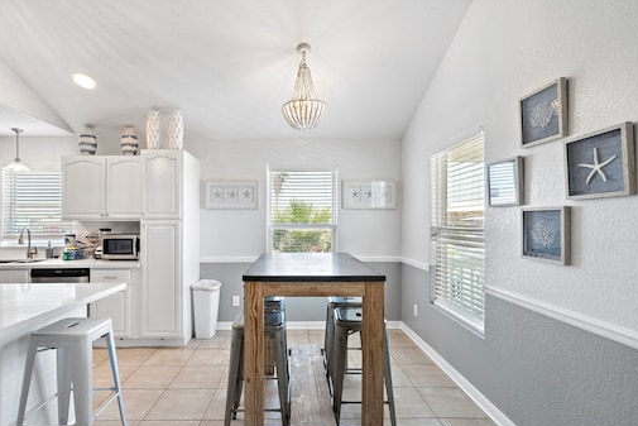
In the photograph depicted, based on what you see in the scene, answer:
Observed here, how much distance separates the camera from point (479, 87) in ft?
8.69

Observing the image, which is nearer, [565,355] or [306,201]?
[565,355]

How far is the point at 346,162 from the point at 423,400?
8.80 feet

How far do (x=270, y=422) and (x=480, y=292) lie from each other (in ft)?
5.52

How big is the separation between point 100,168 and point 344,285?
3.19 m

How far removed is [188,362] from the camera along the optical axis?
11.1 ft

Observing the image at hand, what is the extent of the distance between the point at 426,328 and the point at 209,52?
319cm

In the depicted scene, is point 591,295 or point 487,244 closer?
point 591,295

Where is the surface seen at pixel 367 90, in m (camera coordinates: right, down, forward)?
(0.45, -1.17, 3.69)

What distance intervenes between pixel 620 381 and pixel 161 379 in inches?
116

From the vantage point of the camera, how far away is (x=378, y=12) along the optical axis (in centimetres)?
282

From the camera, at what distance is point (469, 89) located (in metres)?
2.79

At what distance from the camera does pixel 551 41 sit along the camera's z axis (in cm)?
195

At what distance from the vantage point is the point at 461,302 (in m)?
3.03

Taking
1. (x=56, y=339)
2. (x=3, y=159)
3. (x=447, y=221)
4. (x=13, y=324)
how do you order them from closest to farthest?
(x=13, y=324) < (x=56, y=339) < (x=447, y=221) < (x=3, y=159)

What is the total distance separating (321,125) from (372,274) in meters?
2.70

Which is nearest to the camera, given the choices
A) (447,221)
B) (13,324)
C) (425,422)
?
(13,324)

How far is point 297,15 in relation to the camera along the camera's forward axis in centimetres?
281

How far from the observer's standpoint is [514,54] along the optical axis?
2251mm

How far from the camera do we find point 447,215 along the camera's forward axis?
334 cm

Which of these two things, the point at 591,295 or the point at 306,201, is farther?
the point at 306,201

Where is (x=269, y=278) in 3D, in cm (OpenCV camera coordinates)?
(-24, 32, 182)

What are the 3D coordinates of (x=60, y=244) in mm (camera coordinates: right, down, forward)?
(-3025, 371, 4258)
